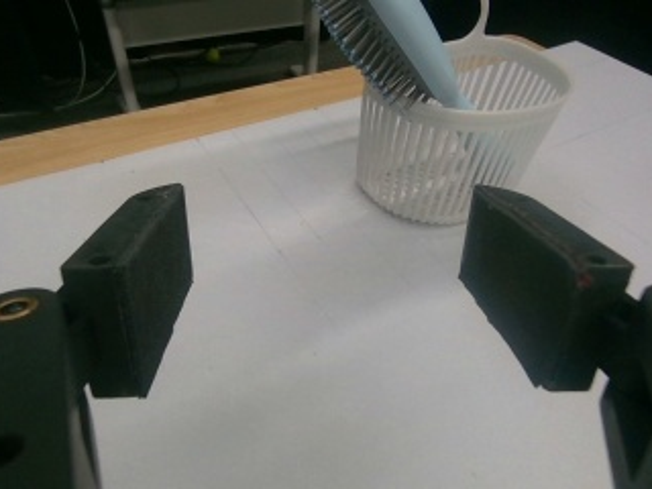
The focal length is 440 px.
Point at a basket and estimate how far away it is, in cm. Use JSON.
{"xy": [437, 149], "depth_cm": 26.8}
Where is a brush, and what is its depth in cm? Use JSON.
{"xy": [382, 29], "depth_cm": 21.2}
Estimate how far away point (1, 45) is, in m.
1.304
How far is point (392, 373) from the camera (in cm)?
23.7
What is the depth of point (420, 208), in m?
0.306
